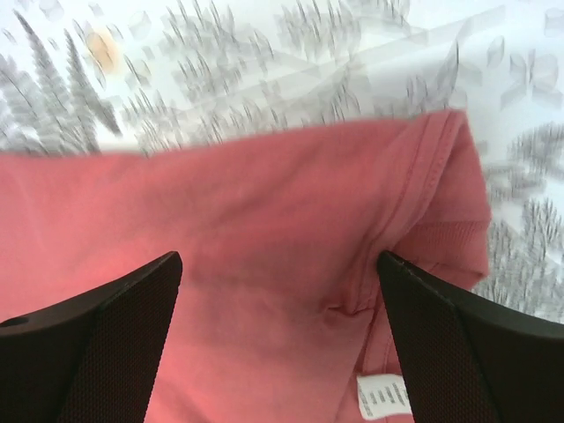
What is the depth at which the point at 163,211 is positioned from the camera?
0.545ft

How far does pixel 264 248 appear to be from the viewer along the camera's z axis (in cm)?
15.8

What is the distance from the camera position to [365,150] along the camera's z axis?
0.449ft

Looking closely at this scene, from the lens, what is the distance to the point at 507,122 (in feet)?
0.41

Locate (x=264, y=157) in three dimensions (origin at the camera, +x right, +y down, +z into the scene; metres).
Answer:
(-0.007, -0.025, 0.148)

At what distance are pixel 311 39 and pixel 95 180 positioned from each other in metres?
0.12

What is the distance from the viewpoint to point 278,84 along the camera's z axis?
141mm

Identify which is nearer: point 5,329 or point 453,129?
point 5,329

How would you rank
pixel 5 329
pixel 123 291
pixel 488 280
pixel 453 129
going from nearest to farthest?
1. pixel 5 329
2. pixel 123 291
3. pixel 453 129
4. pixel 488 280

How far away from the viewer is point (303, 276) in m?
0.16

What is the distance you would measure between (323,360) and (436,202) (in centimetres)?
9.4

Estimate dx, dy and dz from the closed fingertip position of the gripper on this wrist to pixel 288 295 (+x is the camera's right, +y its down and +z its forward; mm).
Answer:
(4, 19, 13)

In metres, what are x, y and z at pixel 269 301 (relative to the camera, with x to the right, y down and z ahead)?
(-0.006, 0.042, 0.167)

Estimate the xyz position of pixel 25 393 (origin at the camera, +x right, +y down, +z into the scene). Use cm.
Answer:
(-4.7, 3.2, 6.2)

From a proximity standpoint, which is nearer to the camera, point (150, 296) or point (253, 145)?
point (150, 296)

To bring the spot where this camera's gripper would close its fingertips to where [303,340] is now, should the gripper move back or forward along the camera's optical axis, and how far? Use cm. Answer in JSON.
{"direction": "forward", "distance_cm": 2.0}

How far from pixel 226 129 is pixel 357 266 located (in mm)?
83

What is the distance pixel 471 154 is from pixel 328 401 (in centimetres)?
13.6

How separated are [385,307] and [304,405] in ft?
0.25

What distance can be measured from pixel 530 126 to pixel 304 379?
14.9cm

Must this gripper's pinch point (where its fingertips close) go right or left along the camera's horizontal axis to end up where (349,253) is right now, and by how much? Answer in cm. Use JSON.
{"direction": "right", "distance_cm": 3.0}

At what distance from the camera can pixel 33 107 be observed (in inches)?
6.84

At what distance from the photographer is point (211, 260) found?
6.61 inches

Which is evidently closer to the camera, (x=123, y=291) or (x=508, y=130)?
(x=123, y=291)

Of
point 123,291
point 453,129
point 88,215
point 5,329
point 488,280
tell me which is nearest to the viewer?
point 5,329

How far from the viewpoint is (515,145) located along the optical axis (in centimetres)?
12.6

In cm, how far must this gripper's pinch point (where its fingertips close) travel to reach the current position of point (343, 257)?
2.8
